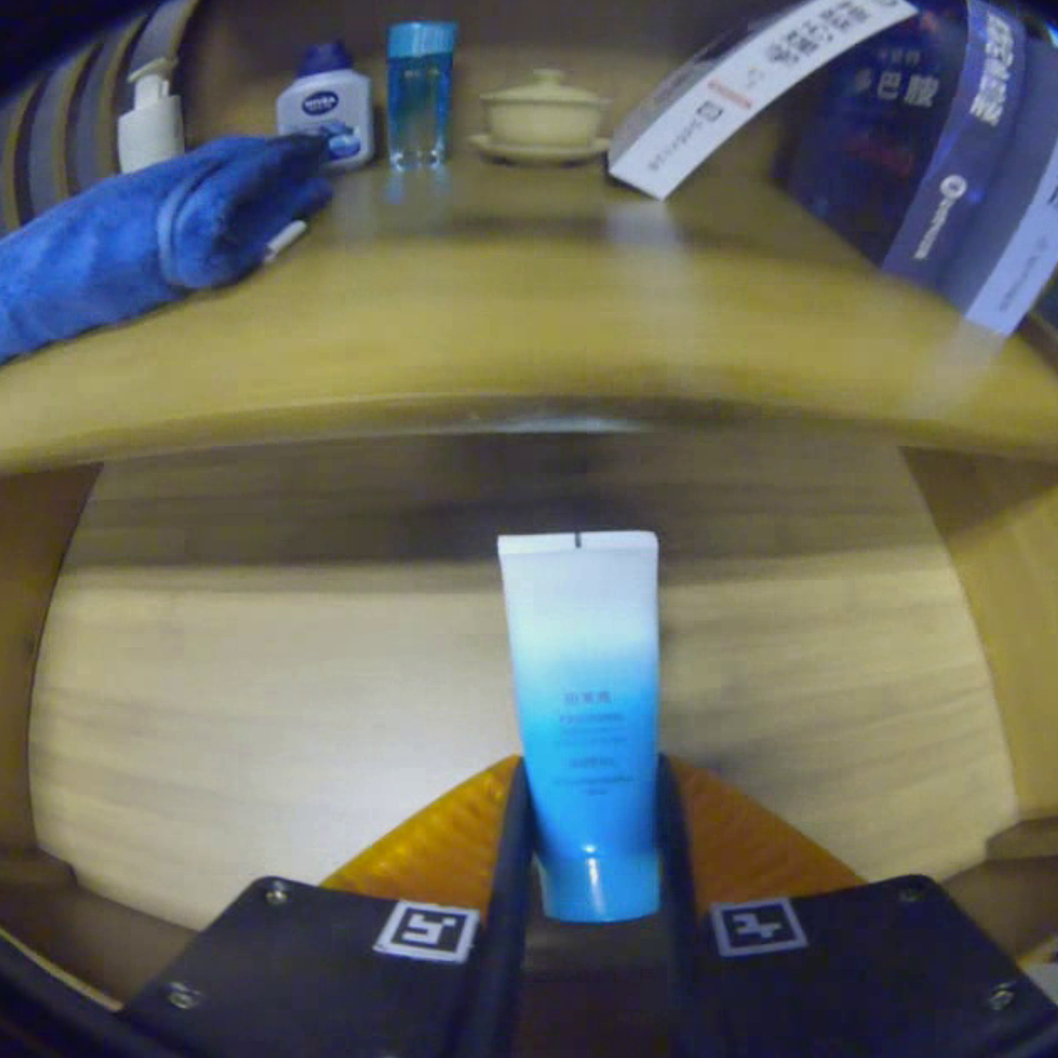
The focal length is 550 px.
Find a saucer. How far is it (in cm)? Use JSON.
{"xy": [544, 155], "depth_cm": 22.3}
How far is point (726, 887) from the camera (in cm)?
7.3
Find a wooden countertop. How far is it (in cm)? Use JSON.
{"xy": [554, 337], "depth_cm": 12.8}
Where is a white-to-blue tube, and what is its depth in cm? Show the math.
Pixel: (580, 708)
Edge pixels: (519, 731), (659, 724)
Size in the image = √((659 − 519)² + (731 − 724)²) = 140 px
Real size ≈ 3.2 cm
Distance = focal length × real size / size in the image = 550 × 3.2 / 140 = 12.6 cm
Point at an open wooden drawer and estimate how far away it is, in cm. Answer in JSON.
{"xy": [218, 725], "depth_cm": 17.1}
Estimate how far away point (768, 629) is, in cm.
22.0
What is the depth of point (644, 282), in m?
0.151
